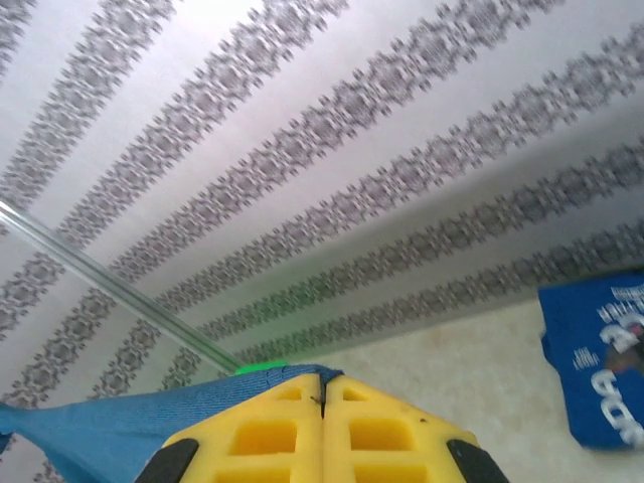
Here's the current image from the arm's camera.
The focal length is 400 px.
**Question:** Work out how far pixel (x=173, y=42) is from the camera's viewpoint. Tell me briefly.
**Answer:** About 52.6 centimetres.

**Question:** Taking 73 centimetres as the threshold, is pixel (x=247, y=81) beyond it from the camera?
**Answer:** No.

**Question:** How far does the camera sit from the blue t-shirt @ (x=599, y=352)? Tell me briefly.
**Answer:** About 50.1 centimetres.

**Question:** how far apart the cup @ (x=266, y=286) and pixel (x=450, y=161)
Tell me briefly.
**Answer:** I'd need a view that shows the cup, and this one doesn't.

